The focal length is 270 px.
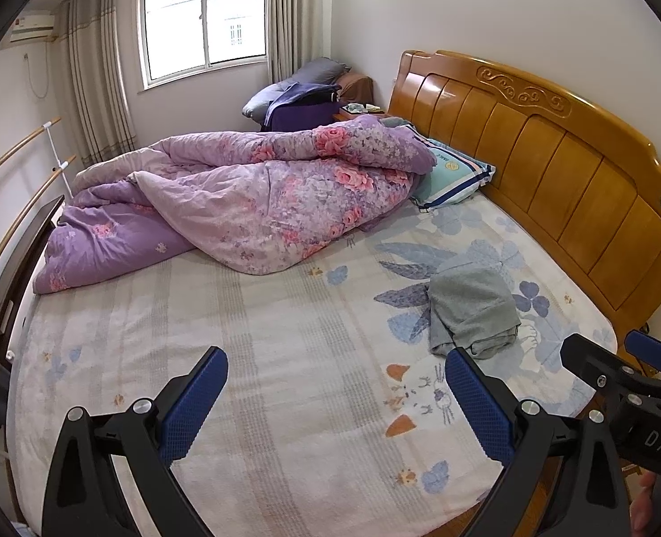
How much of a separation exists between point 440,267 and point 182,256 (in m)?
0.815

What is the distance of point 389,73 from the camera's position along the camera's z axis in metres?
1.657

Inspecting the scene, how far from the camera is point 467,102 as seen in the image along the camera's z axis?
99.7 centimetres

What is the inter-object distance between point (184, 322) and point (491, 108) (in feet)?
4.579

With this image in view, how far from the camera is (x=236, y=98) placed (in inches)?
95.52

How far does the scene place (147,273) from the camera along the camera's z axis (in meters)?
0.747

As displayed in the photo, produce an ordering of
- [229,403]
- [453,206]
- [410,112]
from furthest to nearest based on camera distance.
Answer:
[410,112]
[453,206]
[229,403]

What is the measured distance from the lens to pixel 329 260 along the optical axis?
79.8 centimetres

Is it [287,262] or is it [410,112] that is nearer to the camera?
[287,262]

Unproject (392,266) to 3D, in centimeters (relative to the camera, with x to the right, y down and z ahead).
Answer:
(17.9, -0.6, 78.3)

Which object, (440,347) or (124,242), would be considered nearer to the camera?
(440,347)

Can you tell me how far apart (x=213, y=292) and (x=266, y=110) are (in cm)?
187.8

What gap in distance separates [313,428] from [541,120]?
4.063 ft

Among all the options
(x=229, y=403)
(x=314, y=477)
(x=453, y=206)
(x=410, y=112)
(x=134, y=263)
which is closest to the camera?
(x=314, y=477)

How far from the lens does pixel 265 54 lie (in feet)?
7.422

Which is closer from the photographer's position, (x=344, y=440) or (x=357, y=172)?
(x=344, y=440)

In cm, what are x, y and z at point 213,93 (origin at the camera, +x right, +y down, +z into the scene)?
(-125.3, -187.2, 228.8)

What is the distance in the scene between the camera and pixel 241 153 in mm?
971

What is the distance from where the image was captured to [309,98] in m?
1.817

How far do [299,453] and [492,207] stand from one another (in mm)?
1103

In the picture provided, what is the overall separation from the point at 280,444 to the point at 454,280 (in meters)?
0.544

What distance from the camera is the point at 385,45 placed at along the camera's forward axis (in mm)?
1545

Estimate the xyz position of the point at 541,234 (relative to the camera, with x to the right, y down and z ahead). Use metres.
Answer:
(0.806, -0.134, 0.813)
